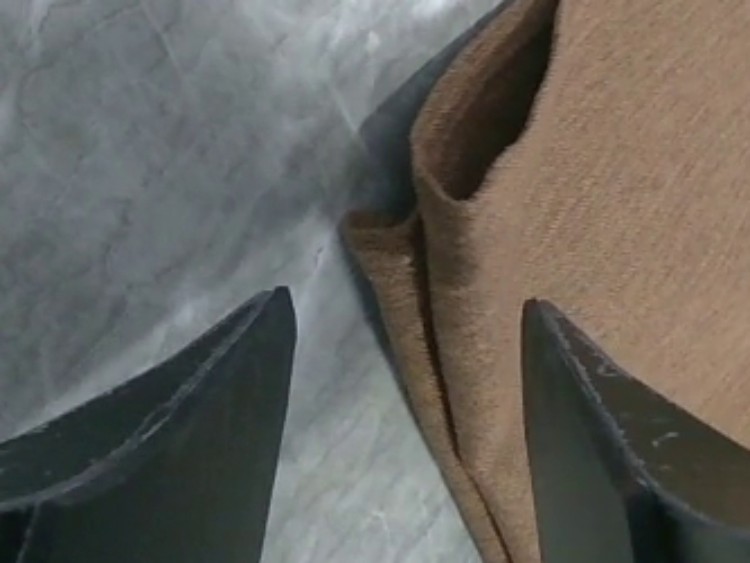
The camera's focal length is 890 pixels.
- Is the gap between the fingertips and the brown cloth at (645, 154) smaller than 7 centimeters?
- No
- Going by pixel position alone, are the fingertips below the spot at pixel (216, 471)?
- No
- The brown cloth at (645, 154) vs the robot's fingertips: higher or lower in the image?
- Higher
